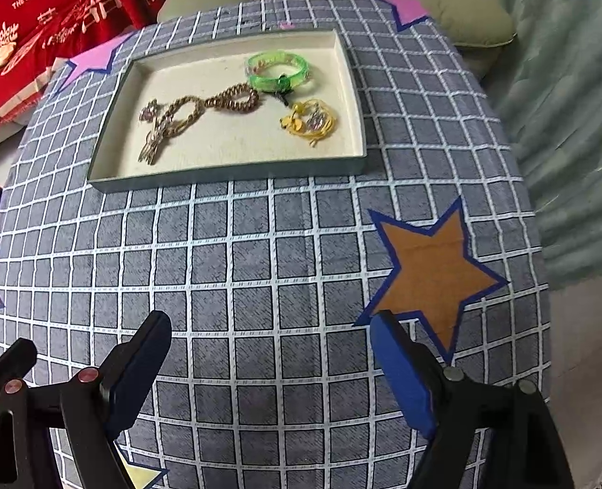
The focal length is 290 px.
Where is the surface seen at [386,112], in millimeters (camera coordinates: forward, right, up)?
(295, 99, 147)

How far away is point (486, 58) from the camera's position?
0.59 m

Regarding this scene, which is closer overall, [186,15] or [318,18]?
[318,18]

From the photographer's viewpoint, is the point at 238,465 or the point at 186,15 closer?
the point at 238,465

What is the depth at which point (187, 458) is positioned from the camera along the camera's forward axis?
0.20 metres

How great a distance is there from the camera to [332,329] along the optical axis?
0.23 meters

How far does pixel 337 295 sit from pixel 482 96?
327 millimetres

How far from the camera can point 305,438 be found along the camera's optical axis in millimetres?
210

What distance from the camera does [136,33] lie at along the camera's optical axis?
0.38 metres

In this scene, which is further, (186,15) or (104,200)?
(186,15)

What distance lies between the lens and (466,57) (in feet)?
1.94

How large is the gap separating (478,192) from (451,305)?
12.7 cm

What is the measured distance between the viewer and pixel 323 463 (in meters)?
0.20

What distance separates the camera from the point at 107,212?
0.27 metres

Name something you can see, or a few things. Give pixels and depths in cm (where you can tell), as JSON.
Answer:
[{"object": "shallow cream-lined tray", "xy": [229, 173], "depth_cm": 25.7}, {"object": "green bangle", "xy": [277, 67]}, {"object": "brown beaded bracelet", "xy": [232, 99]}]

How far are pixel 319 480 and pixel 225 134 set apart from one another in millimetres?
354

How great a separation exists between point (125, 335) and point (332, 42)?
423 millimetres

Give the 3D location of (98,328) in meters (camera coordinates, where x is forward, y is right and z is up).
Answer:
(0.237, -0.205, -0.089)
